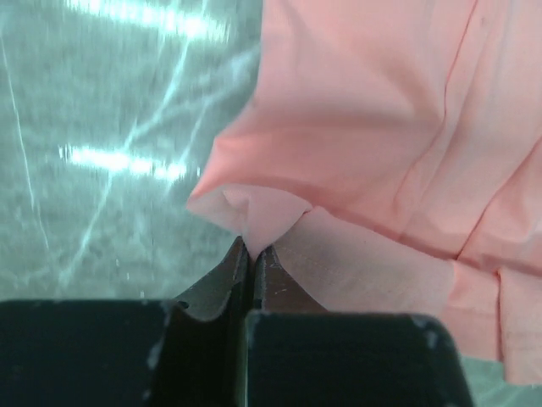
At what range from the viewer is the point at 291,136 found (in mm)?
178

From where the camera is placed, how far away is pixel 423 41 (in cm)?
16.7

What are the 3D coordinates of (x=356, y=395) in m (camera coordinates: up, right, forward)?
(-0.017, 0.008, 0.029)

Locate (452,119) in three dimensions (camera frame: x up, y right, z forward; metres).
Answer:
(0.048, 0.102, 0.183)

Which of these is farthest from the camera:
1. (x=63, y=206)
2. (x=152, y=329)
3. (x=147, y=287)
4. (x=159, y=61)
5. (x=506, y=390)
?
(x=506, y=390)

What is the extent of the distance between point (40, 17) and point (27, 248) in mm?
125

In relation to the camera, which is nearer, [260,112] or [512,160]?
[260,112]

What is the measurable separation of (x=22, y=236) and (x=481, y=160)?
27.1 cm

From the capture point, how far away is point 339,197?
0.623 feet

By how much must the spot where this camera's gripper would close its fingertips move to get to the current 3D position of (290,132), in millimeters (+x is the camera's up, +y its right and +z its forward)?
(57, 17, 28)

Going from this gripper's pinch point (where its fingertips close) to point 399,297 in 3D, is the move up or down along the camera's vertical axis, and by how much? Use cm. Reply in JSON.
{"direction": "down", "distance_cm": 3.5}

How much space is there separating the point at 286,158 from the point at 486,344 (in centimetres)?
17.7

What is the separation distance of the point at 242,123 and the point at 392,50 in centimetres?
8.4

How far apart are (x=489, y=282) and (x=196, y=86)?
0.213 meters

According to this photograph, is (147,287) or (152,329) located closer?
(152,329)

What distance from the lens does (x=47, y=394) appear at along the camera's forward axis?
2.9cm

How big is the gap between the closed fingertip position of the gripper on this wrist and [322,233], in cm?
3.5

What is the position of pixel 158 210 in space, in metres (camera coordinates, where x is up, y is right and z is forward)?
(-0.003, -0.064, 0.192)

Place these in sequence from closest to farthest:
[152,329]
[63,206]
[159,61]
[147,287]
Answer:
[152,329] < [159,61] < [63,206] < [147,287]

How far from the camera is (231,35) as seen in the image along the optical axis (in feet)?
0.538

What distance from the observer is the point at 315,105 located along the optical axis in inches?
6.72

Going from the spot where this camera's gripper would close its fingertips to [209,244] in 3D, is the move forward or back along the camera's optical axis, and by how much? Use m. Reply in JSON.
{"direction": "forward", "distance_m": 0.054}

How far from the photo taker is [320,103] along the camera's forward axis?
6.71 inches

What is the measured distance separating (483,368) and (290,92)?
267 millimetres

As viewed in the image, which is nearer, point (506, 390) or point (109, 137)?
point (109, 137)

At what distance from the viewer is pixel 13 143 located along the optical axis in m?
0.171

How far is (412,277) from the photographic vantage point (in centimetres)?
19.1
